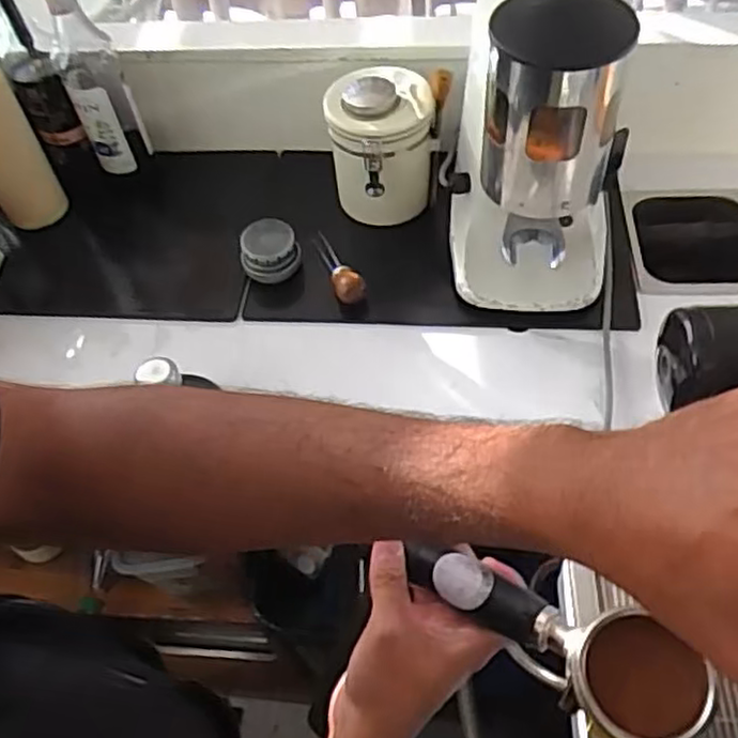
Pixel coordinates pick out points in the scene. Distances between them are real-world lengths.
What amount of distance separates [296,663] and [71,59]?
0.972m

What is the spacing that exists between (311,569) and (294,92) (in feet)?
1.940

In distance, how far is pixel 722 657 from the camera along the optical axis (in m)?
0.245

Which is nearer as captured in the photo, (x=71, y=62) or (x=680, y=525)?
(x=680, y=525)

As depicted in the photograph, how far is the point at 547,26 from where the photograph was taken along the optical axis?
0.591 m

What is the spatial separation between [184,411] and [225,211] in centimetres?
74.2

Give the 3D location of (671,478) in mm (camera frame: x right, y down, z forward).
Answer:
(104, 38, 253)

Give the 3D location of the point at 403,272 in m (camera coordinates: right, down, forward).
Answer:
(0.048, -0.133, 1.011)

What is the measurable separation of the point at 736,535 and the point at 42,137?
35.43 inches

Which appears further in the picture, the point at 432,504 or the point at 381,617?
the point at 381,617

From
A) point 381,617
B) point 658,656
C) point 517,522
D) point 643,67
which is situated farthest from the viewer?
point 643,67

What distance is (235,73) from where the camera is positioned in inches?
33.80

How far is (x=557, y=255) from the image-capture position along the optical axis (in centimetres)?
75.6

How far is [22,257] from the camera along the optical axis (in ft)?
3.174

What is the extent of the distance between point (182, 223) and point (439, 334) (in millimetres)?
448

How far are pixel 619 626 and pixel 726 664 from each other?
152 millimetres

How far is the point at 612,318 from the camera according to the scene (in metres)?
0.798

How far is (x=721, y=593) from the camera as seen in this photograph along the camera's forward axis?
235 millimetres

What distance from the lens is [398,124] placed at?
2.538ft

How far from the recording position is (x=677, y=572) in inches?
9.57

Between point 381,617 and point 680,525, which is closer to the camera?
point 680,525

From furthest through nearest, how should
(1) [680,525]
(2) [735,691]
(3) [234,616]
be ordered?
(3) [234,616] → (2) [735,691] → (1) [680,525]

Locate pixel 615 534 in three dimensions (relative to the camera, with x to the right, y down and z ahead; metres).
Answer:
(0.087, 0.058, 0.258)
